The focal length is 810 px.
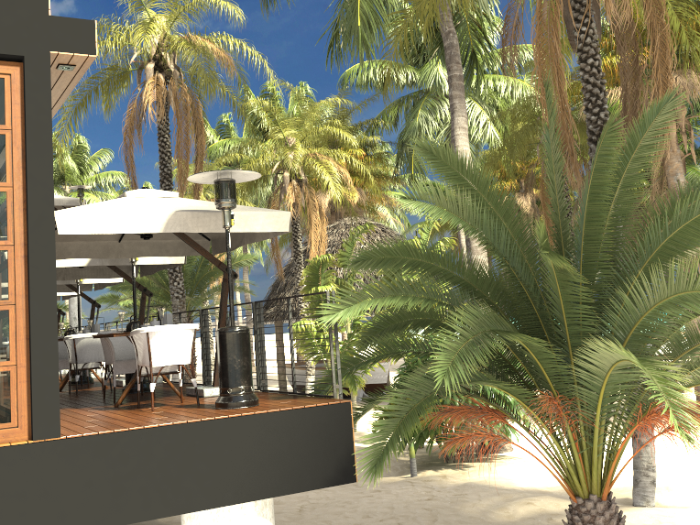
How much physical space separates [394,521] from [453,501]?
115cm

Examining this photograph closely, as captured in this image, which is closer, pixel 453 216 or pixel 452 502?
pixel 453 216

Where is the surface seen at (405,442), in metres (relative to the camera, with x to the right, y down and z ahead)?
(0.94, 3.05, 14.09)

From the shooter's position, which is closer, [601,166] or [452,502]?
[601,166]

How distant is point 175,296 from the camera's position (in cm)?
2233

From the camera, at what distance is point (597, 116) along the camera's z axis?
1027 cm

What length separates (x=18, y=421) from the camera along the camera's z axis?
237 inches

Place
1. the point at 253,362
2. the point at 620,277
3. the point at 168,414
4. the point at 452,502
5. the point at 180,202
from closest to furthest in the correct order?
the point at 168,414
the point at 620,277
the point at 180,202
the point at 452,502
the point at 253,362

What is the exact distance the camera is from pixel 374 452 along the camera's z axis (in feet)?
22.0

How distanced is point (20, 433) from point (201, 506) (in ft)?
4.99

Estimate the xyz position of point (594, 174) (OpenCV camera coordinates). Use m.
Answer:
(2.17, -0.78, 7.24)

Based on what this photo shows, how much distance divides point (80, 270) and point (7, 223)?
23.1 feet

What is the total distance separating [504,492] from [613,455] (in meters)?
3.50

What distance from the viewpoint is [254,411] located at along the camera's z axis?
6.93 metres

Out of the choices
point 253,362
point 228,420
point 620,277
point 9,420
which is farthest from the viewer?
point 253,362

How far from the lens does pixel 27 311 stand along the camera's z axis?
6110 millimetres

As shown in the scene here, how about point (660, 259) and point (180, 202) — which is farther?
point (180, 202)

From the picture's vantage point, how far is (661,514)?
9603mm

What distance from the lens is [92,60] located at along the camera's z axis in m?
6.56

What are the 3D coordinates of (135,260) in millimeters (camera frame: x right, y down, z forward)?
(-2770, -25, 10419)

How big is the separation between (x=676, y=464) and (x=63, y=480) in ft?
34.9

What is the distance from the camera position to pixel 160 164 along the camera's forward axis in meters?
22.4

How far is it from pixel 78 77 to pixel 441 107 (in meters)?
25.3
